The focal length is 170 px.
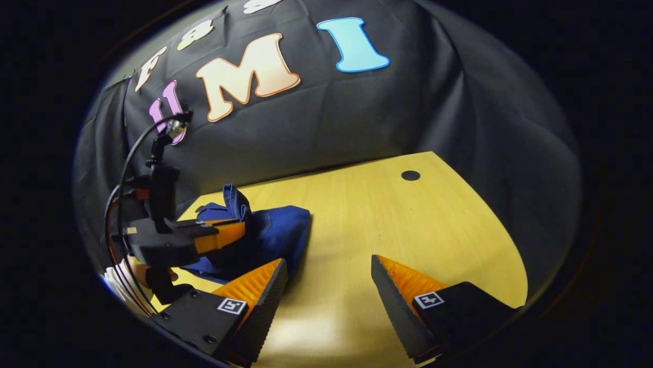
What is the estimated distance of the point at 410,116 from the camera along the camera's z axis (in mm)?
494

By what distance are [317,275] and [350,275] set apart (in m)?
0.060

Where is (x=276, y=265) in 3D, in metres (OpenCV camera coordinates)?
(-0.044, 0.080, 0.131)

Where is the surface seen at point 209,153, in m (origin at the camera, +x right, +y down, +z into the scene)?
(-0.486, -0.145, 0.589)

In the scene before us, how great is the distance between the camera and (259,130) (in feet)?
1.762

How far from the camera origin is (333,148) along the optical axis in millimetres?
571

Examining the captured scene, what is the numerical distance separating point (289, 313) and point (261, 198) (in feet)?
1.488

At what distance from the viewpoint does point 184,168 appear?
2.049ft

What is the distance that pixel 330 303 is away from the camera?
20.9cm

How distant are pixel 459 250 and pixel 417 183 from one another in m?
0.244

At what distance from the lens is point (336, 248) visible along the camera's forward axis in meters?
0.316

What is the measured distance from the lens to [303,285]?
25.3cm

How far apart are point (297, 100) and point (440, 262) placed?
0.591 meters

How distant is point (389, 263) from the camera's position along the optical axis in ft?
0.402

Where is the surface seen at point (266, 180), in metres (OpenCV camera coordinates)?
(-0.245, -0.017, 0.680)

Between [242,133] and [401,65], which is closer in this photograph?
[401,65]

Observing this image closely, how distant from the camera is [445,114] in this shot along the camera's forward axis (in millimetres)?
477

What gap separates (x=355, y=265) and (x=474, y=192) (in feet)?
1.139

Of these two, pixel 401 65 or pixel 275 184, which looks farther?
pixel 275 184

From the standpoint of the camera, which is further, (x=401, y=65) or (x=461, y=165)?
(x=461, y=165)

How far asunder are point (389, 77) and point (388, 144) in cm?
26.2
